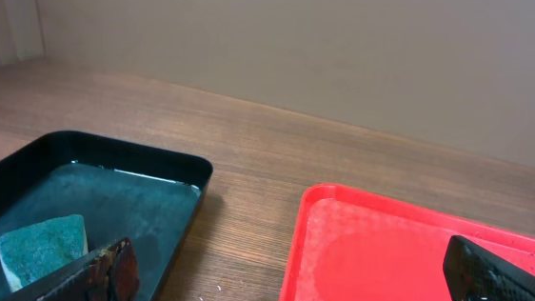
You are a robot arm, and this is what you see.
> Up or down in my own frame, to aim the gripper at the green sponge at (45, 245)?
Down
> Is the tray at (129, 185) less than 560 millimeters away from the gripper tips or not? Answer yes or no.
Yes
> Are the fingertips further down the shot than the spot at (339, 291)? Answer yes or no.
No
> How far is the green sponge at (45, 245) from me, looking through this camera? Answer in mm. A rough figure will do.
Around 227 millimeters
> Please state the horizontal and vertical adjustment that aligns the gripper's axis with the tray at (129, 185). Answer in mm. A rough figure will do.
180 millimeters to the left / 118 millimeters down
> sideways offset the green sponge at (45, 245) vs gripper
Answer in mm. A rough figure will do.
183 millimeters to the left
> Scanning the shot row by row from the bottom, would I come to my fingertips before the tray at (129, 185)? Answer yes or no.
Yes
